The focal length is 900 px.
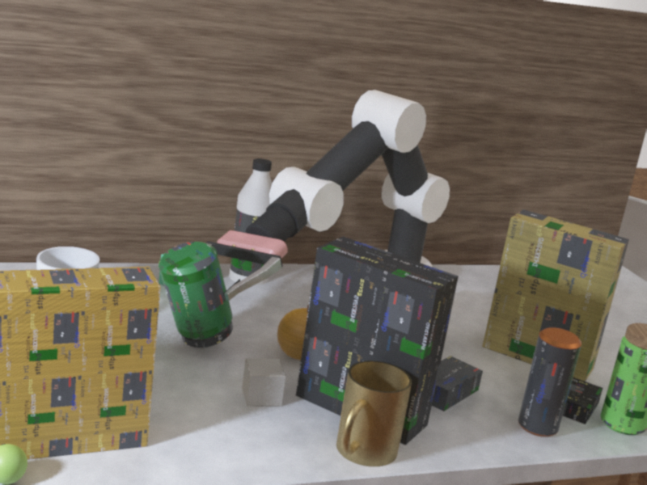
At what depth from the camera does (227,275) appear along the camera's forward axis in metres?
1.51

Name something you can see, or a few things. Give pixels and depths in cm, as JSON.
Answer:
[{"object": "can", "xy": [549, 381], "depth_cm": 112.7}, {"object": "box", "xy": [553, 286], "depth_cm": 130.3}, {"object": "jar", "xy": [196, 293], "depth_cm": 117.4}, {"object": "ball", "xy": [11, 463], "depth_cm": 90.5}]

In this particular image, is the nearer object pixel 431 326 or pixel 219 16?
pixel 431 326

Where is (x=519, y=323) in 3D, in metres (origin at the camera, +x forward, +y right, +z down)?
(1.342, 0.292, 0.121)

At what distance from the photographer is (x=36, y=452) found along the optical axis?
0.97 meters

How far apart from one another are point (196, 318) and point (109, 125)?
42.5 cm

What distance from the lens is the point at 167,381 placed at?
1157 millimetres

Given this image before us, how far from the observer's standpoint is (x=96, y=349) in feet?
3.11

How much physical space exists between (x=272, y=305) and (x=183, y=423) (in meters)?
0.37

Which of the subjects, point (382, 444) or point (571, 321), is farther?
point (571, 321)

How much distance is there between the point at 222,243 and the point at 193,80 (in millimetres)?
313

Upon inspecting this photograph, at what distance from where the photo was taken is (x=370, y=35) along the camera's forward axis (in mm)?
1532

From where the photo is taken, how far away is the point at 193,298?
3.859ft

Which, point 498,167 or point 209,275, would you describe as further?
point 498,167

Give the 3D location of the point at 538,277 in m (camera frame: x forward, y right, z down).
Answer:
(1.311, 0.312, 0.051)

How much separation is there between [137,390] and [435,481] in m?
0.36

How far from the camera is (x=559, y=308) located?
4.286 ft

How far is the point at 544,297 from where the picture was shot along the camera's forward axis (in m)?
1.31
